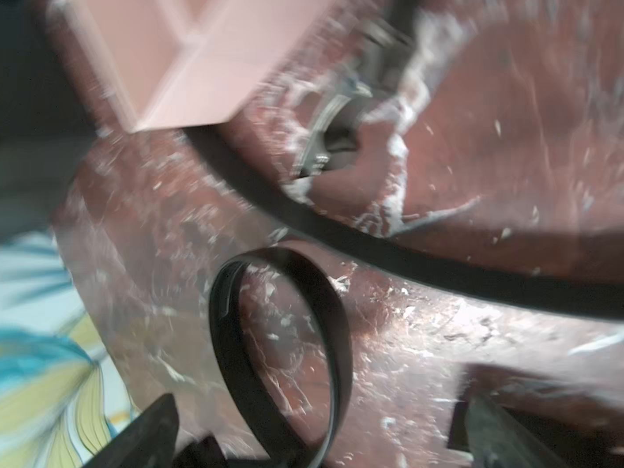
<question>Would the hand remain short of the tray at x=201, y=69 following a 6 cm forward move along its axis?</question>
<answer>yep</answer>
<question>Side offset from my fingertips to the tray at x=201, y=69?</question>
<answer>From here, 62 mm to the left.</answer>
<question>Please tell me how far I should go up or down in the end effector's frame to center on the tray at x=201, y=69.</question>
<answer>It's 92 mm up.</answer>
